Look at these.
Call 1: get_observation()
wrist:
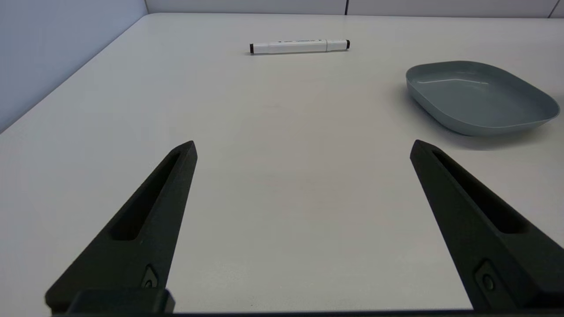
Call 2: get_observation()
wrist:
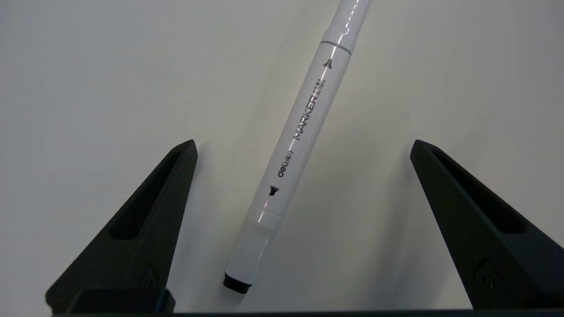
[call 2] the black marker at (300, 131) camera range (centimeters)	13
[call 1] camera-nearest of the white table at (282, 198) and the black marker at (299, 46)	white table
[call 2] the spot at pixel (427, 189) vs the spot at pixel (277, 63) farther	spot at pixel (277, 63)
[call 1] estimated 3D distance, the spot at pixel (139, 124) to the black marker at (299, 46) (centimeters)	25
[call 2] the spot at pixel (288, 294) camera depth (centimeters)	14
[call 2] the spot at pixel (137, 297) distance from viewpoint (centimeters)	6
